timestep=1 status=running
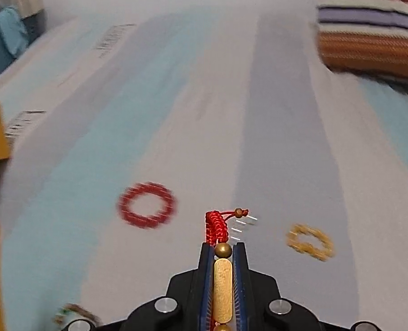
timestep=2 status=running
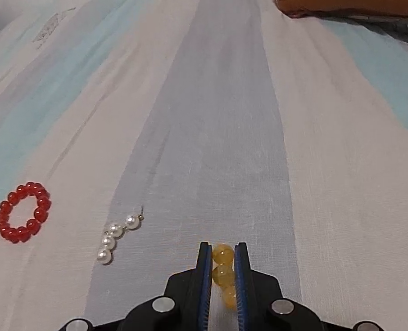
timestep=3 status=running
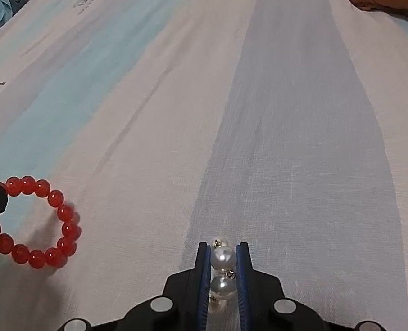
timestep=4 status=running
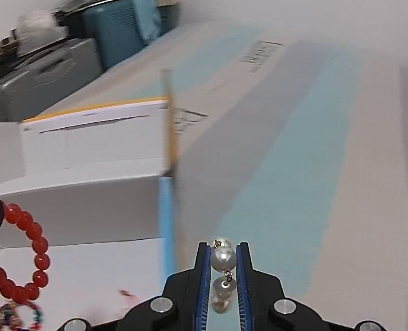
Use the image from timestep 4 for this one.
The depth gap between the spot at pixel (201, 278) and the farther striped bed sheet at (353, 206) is 32 centimetres.
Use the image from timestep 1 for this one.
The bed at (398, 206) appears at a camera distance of 32 centimetres.
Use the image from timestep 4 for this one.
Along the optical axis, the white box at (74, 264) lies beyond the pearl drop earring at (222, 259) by 24 centimetres.
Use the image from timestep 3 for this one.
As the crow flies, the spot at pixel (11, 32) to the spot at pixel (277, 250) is 103 centimetres.
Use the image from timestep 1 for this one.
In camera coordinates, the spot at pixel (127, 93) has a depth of 61 centimetres.
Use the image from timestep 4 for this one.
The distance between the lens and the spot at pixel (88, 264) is 36 centimetres.
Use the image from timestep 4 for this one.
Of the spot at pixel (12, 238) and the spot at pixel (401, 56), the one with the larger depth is the spot at pixel (401, 56).
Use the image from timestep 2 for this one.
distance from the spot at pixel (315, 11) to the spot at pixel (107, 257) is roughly 63 centimetres
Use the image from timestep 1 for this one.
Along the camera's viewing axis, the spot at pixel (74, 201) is 37 centimetres out.
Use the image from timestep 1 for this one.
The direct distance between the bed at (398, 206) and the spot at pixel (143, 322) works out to 39 centimetres.
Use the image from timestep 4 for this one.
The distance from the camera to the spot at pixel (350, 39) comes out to 96 centimetres.
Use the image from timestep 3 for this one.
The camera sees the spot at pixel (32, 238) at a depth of 20 centimetres.
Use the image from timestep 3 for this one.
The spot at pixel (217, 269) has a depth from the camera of 12 centimetres.
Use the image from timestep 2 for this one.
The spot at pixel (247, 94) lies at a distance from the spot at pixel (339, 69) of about 16 centimetres.
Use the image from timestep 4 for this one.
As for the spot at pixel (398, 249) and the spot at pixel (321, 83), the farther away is the spot at pixel (321, 83).
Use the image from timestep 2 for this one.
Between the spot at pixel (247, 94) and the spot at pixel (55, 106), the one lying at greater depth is the spot at pixel (55, 106).
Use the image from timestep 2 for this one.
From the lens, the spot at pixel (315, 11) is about 53 centimetres away.
